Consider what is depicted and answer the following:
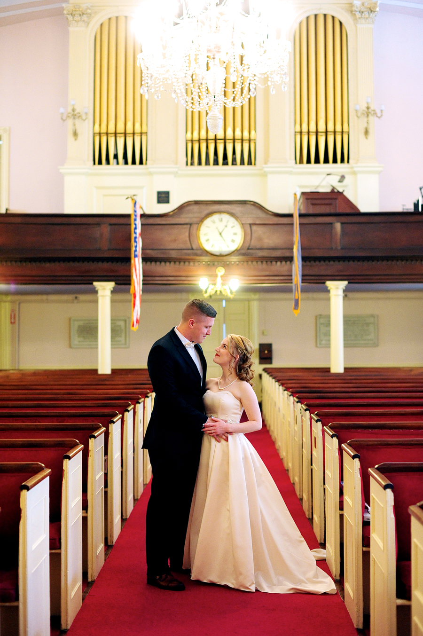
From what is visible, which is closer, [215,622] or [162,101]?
[215,622]

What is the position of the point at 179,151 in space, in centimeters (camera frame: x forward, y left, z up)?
(1044, 61, 323)

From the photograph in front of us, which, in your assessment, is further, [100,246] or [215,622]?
[100,246]

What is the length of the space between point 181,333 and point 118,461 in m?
1.43

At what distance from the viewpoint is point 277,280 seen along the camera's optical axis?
28.3ft

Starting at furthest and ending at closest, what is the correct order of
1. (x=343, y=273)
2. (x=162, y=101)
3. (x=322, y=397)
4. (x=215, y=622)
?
(x=162, y=101) > (x=343, y=273) > (x=322, y=397) > (x=215, y=622)

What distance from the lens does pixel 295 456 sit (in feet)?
16.6

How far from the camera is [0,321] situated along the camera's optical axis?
10914 mm

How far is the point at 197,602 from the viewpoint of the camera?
274 cm

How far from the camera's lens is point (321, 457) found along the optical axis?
374cm

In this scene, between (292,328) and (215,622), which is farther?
(292,328)

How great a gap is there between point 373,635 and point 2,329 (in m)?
9.96

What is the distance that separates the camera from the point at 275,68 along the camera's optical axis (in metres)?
6.92

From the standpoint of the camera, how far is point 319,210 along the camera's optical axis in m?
9.12

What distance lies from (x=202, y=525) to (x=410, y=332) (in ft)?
29.7

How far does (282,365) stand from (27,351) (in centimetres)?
521

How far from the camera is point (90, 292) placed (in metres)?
10.3

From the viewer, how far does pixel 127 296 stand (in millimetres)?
10781

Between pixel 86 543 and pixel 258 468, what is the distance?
123cm

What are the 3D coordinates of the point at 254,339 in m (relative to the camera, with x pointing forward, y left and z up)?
(10.98, -0.89, -0.43)

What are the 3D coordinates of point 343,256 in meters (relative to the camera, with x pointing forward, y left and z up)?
(8.44, -2.07, 0.96)

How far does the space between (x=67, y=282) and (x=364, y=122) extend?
20.7ft

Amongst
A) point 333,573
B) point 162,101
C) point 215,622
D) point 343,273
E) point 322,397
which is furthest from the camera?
point 162,101
